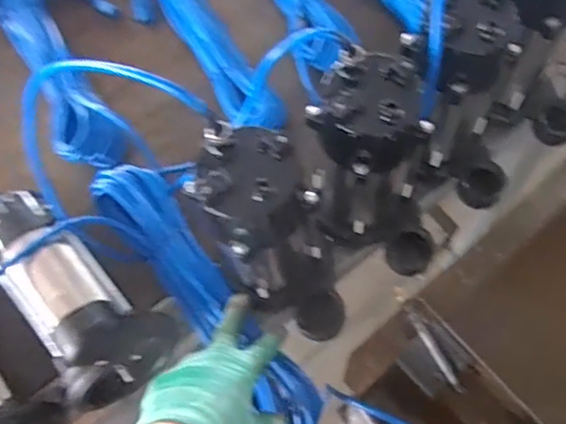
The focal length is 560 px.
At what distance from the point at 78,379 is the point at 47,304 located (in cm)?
9.3

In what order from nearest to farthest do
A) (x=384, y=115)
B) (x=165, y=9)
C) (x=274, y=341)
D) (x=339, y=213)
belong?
(x=384, y=115) < (x=274, y=341) < (x=339, y=213) < (x=165, y=9)

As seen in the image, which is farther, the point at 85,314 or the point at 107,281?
the point at 107,281

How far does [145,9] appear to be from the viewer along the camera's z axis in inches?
32.59

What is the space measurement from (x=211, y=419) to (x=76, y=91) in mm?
442

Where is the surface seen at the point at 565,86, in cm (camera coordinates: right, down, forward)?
(39.2, -17.5, 74.6)

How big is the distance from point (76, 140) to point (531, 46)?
1.770 feet

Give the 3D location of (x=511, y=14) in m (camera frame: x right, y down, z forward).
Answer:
(0.216, -0.186, 0.517)

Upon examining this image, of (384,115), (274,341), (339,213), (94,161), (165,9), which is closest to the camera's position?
(384,115)

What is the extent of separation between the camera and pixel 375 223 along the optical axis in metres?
0.645

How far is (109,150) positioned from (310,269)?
28.7cm

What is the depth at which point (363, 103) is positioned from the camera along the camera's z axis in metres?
0.478

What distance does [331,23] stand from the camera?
2.475 feet

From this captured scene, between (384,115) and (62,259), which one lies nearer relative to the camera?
(384,115)

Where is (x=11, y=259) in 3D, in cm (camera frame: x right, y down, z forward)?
(-26.6, 4.8, 59.2)

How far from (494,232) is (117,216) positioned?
0.431m

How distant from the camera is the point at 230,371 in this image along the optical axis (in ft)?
1.710

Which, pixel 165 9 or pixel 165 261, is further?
pixel 165 9

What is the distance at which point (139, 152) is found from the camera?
735mm

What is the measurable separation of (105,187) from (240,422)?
298 millimetres

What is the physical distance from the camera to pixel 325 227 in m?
0.638

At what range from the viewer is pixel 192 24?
768 millimetres

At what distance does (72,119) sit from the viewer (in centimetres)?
71.3
